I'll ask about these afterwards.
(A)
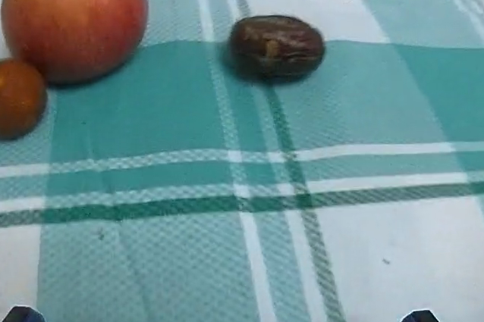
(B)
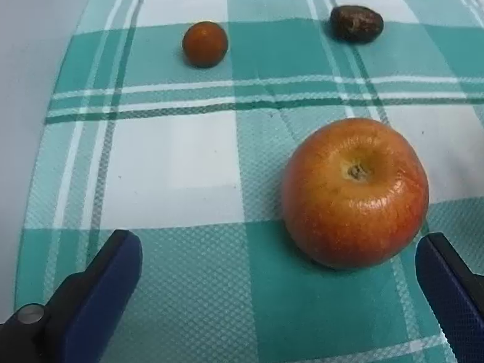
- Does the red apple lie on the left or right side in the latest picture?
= right
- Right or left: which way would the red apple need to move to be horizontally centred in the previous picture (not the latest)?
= right
